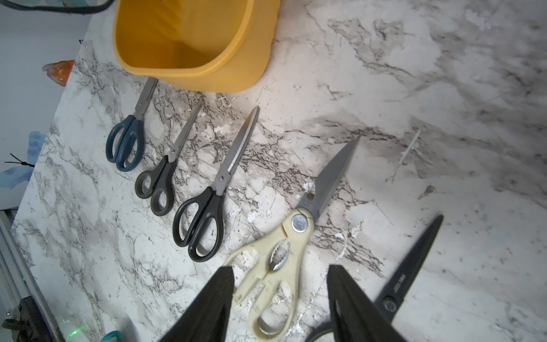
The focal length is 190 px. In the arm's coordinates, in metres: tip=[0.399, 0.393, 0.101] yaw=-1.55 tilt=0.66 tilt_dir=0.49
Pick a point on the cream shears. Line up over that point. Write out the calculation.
Cream shears: pixel (298, 223)
Spot straight below the gripper: (303, 243)
Error right in the picture ~ -0.004 m
Error up in the picture ~ 0.016 m
Picture right, in the arm's axes = (cos(yaw), sin(yaw)) = (cos(-1.55), sin(-1.55)) = (0.021, -1.000)
Picture up, in the arm's axes = (-sin(yaw), cos(yaw)) = (1.000, 0.021)
Move = error right * picture right + error up * picture up = -0.004 * (0.021, -1.000) + 0.016 * (1.000, 0.021) = (0.016, 0.004) m
New position = tip + move = (0.399, 0.393) + (0.016, 0.004) = (0.415, 0.397) m
Length of the move = sqrt(0.016**2 + 0.004**2) = 0.016 m
Lined up already (within 0.02 m)? 0.016 < 0.02, so yes
